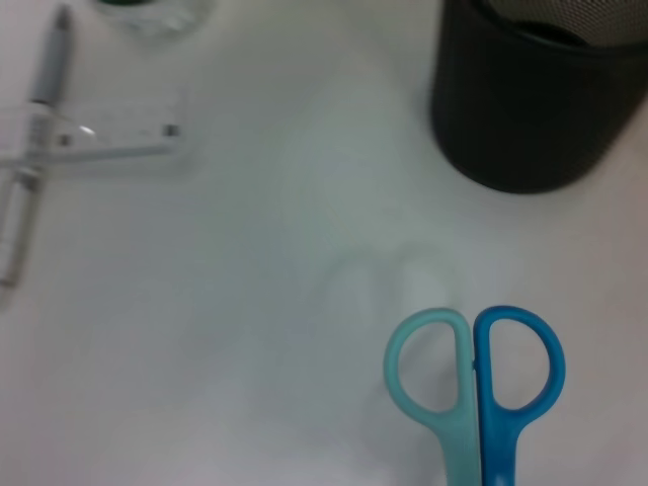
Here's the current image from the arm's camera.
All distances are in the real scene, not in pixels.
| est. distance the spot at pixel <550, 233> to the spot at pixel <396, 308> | 7.0 cm |
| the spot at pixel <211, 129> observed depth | 28.1 cm |
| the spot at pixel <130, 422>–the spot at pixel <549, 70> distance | 19.8 cm |
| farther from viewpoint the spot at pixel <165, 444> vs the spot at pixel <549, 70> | the spot at pixel <165, 444> |
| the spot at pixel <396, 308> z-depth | 24.9 cm |
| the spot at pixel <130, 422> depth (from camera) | 24.6 cm |
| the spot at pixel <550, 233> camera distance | 25.2 cm |
